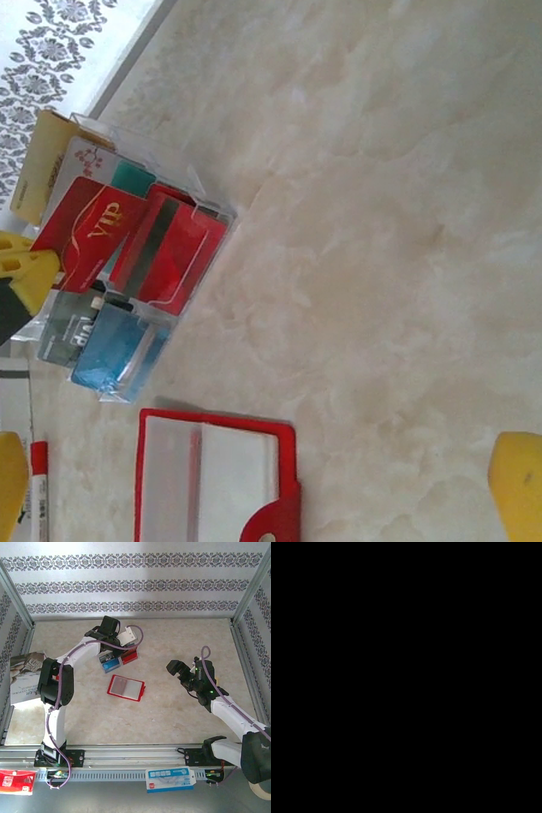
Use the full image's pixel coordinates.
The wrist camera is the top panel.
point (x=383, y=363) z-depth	22.7 centimetres
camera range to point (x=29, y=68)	53.5 centimetres
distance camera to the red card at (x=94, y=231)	29.6 centimetres
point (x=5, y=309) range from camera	27.5 centimetres
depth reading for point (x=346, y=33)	27.8 centimetres
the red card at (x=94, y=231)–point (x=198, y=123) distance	14.6 centimetres
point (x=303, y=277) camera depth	27.6 centimetres
